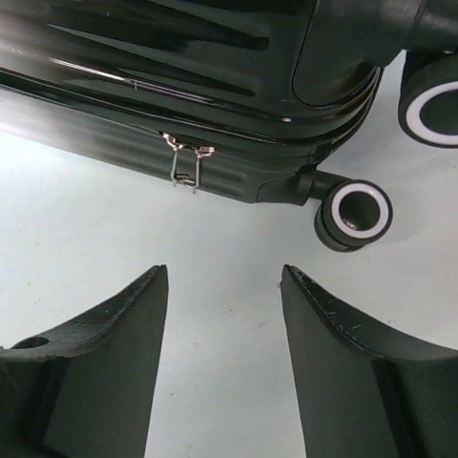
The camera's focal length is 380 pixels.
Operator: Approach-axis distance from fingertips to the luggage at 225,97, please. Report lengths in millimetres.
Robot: 81 millimetres
